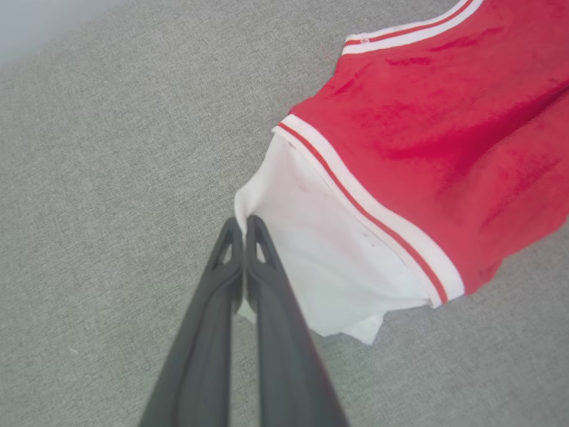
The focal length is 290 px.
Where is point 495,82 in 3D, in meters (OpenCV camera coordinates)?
(0.142, -0.088, 0.201)

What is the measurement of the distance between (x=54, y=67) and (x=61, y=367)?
0.25 meters

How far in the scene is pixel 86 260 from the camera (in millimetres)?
185

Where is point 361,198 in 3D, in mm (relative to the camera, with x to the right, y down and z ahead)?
(45, -9, 175)

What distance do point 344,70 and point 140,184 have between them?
16.6 cm

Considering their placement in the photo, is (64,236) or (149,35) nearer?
(64,236)

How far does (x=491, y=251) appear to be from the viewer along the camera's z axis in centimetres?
17.1

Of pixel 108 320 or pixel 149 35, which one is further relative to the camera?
pixel 149 35

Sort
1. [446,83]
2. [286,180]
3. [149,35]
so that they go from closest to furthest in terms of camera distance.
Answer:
[286,180] → [446,83] → [149,35]

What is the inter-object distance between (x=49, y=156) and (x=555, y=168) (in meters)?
0.34

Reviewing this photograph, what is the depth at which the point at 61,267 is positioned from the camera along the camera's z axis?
0.18 metres

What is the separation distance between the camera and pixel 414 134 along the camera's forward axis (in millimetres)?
191

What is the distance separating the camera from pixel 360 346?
178mm

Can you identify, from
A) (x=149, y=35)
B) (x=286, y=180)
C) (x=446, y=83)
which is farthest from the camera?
(x=149, y=35)

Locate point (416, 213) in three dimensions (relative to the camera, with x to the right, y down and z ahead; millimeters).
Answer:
(74, 0, 172)

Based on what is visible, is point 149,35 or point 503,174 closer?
point 503,174

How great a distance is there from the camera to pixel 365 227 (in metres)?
0.17

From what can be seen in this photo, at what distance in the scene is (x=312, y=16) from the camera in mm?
229

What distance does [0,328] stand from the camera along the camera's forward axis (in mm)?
177

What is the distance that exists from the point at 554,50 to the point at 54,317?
1.272ft

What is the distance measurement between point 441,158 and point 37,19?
525mm

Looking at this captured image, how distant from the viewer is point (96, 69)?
0.738ft

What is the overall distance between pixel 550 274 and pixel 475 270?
6.8 cm
